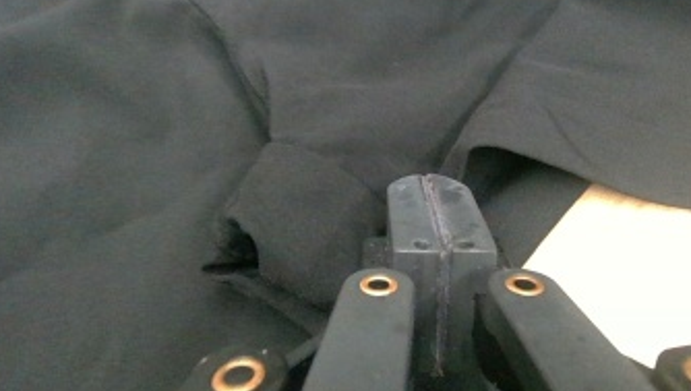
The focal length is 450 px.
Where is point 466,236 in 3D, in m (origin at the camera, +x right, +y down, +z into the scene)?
(0.023, 0.008, 0.084)

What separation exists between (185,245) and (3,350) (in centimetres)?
5.6

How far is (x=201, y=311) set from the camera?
3.96 inches

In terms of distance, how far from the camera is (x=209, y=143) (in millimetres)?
145

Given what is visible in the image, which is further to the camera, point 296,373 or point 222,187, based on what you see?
point 222,187

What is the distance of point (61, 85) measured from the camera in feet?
0.504

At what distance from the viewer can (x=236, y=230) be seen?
0.110 m

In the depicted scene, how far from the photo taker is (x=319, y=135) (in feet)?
0.451

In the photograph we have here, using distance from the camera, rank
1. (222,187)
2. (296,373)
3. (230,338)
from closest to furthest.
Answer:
1. (296,373)
2. (230,338)
3. (222,187)

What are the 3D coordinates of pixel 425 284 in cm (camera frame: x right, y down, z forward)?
(1.5, 1.6, 8.2)

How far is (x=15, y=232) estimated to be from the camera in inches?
5.18

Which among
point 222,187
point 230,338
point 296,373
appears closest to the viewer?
point 296,373

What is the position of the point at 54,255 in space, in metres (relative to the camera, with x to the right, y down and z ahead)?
(-0.081, 0.017, 0.131)

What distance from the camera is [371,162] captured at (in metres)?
0.133

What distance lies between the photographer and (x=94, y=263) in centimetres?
13.0

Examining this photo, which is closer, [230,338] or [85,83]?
[230,338]

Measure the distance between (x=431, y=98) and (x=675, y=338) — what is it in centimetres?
10.2

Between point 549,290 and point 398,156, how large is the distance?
0.244ft

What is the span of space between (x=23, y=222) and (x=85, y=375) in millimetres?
48

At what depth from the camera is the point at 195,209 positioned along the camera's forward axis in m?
0.126

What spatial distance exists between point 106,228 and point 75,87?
5.7 cm

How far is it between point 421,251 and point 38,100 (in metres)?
0.139

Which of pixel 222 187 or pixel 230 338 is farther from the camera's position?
pixel 222 187
